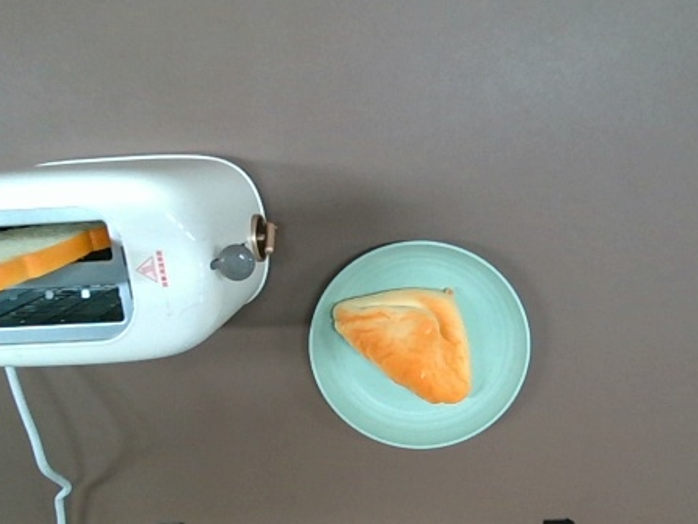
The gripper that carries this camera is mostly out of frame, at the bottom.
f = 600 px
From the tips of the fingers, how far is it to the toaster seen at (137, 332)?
around 29.9 cm
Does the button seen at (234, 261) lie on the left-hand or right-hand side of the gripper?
left
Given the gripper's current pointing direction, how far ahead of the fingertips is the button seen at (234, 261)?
around 25.0 cm
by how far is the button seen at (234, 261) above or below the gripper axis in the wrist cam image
up: 5.4 cm
